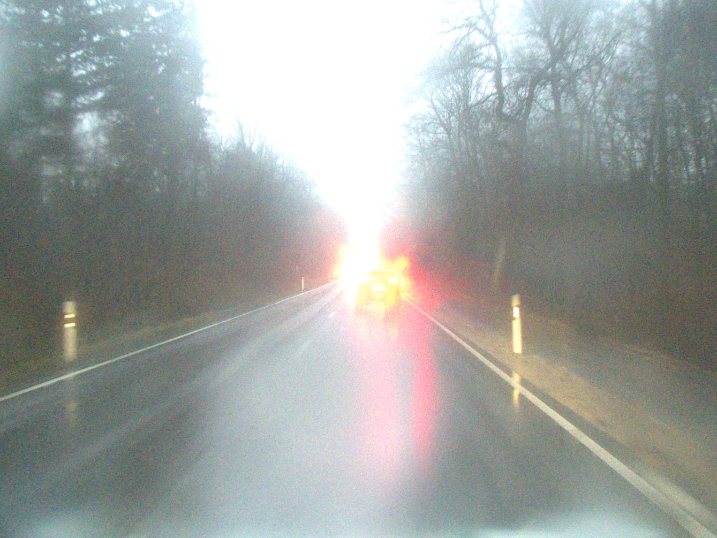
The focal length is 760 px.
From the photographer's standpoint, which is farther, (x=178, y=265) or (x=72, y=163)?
(x=178, y=265)

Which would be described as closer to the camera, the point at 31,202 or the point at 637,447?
the point at 637,447

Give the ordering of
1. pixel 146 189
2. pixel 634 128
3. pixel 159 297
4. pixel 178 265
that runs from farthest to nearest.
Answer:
pixel 178 265
pixel 159 297
pixel 146 189
pixel 634 128

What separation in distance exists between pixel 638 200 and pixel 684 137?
1301 centimetres

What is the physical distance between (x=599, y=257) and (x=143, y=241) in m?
22.2

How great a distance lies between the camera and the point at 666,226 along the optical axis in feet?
110

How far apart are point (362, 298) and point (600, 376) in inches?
659

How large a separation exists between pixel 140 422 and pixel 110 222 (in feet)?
97.6

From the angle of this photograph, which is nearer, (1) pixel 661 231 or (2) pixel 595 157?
(2) pixel 595 157

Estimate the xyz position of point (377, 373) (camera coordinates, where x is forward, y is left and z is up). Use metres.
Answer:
(27.50, -0.69, -3.61)

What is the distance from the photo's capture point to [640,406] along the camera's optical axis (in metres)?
9.01

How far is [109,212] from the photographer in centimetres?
3534

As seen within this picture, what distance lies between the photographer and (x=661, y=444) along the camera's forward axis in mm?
6958

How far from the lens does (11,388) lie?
11445 millimetres

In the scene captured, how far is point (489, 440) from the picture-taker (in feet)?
22.4

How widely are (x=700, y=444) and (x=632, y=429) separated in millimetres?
694

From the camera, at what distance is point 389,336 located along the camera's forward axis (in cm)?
2746

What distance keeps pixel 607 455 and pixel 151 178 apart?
34714 millimetres

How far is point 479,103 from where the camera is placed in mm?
40642

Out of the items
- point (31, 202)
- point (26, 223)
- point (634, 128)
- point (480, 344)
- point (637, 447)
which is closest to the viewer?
point (637, 447)

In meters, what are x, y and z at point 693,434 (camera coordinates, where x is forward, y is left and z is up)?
(7.49, -3.38, -1.59)

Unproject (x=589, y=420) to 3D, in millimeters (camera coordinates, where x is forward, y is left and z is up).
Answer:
(8035, -2487, -1557)

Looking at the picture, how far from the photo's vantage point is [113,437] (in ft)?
23.4
